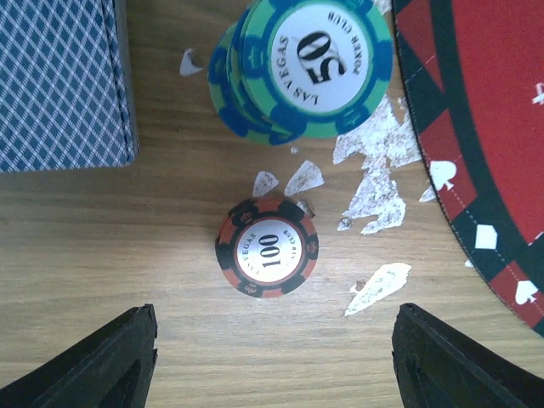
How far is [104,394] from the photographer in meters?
0.07

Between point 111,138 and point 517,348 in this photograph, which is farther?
point 517,348

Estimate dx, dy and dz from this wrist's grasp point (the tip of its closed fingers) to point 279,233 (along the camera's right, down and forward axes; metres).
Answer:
(0.003, -0.024, 0.034)

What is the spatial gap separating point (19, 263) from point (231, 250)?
0.08 metres

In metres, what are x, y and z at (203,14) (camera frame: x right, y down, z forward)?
(-0.024, -0.069, 0.117)

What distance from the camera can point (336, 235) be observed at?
0.14 m

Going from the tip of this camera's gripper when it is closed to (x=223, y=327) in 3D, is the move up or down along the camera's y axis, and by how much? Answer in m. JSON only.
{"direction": "down", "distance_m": 0.018}

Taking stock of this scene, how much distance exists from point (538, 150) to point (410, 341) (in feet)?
0.41

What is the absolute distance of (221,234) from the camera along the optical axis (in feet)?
0.42

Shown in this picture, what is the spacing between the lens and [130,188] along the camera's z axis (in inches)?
4.94

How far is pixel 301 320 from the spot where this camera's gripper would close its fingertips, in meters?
0.06

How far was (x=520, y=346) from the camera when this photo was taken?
0.591 feet

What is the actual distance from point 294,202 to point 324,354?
0.08 m

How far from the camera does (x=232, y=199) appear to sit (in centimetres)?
13.4

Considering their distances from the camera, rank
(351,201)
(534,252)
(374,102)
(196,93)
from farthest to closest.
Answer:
1. (534,252)
2. (351,201)
3. (196,93)
4. (374,102)

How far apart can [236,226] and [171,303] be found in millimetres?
45

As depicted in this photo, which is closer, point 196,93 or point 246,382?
point 196,93

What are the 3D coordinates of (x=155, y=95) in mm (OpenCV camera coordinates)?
(-42, -41, 120)

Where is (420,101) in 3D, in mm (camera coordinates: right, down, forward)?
(62, -44, 137)

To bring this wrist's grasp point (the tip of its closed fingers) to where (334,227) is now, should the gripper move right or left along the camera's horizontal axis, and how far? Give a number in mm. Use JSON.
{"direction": "right", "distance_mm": 27}

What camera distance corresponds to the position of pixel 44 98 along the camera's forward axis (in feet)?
0.31

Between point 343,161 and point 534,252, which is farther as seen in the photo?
point 534,252

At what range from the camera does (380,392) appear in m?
0.17

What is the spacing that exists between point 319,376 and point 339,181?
9.5cm

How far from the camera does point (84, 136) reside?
9.7 cm

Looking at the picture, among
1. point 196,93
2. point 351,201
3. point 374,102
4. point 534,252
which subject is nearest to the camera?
point 374,102

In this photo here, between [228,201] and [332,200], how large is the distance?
0.04 metres
